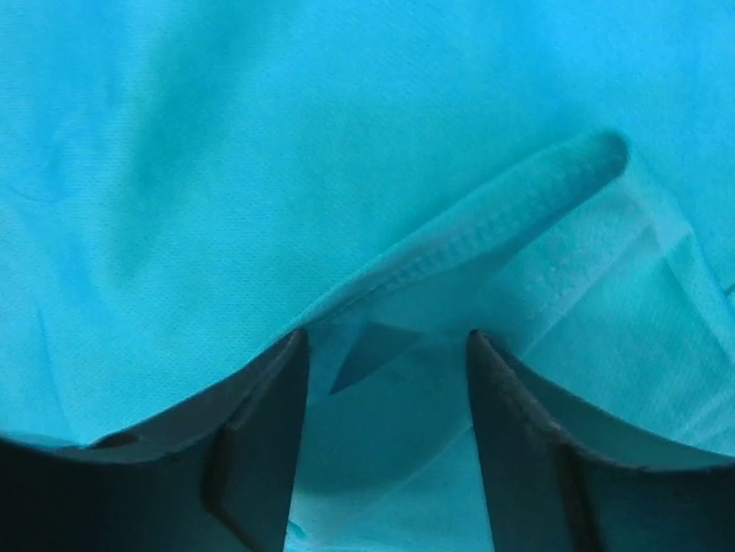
What's the camera's distance to the spot at (200, 544)?
A. 36 mm
B. 131 mm
C. 68 mm

C.

Report the depth value at the spot at (634, 210).
A. 136 mm
B. 75 mm

A.

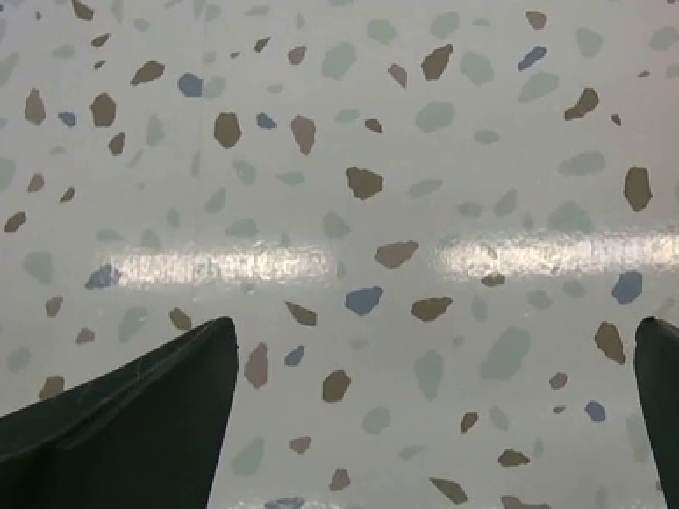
What's the camera's distance to the spot at (246, 346)?
A. 1425 mm
B. 695 mm
C. 165 mm
D. 339 mm

D.

Report the depth value at the spot at (193, 250).
A. 74 mm
B. 162 mm
C. 355 mm

C.

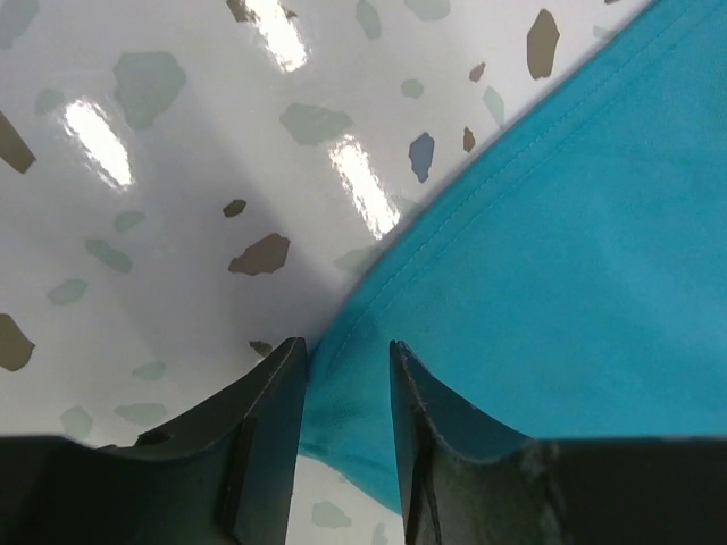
What's the camera's distance to the spot at (516, 91)?
A. 235 mm
B. 151 mm

B.

Report the depth value at the spot at (561, 376).
A. 193 mm
B. 654 mm
C. 105 mm
D. 356 mm

A.

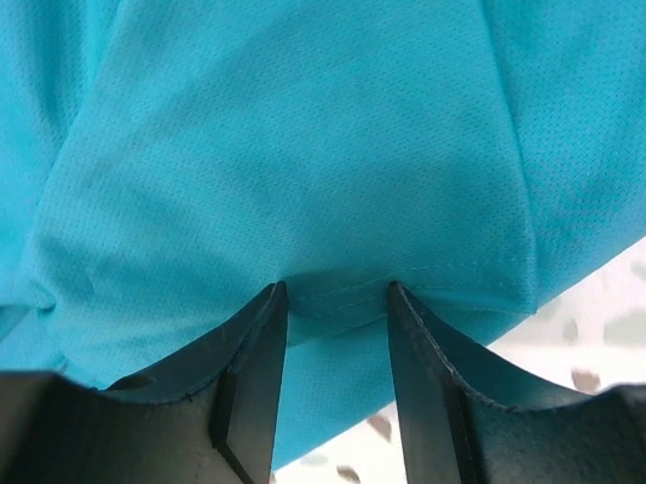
What's the camera's distance to the spot at (459, 203)?
A. 131 mm
B. 90 mm

A.

Report the depth value at the spot at (98, 254).
A. 89 mm
B. 142 mm

B.

